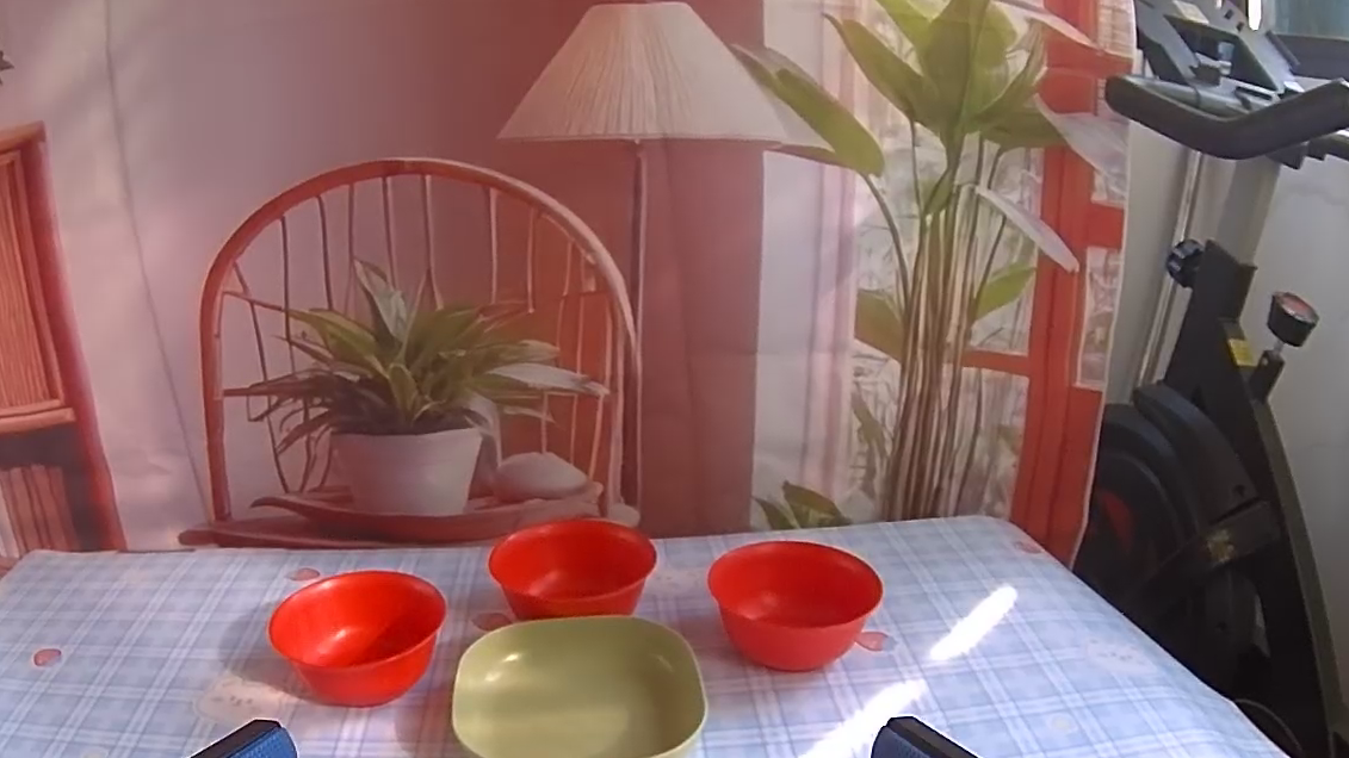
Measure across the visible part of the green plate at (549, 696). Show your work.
Real span ≈ 15.7 cm
Edge pixels: (454, 702), (702, 688)
Span in pixels = √((702 − 454)² + (702 − 688)²) = 248 px
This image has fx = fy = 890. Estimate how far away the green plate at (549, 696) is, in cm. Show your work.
Distance from the camera = focal length × real span / span in pixels = 890 × 15.7 / 248 = 56.3 cm
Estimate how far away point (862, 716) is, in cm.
55.0
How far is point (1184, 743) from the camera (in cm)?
48.5
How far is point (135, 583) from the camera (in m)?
0.732
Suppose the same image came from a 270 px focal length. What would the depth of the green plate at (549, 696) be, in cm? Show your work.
Distance from the camera = focal length × real span / span in pixels = 270 × 15.7 / 248 = 17.1 cm
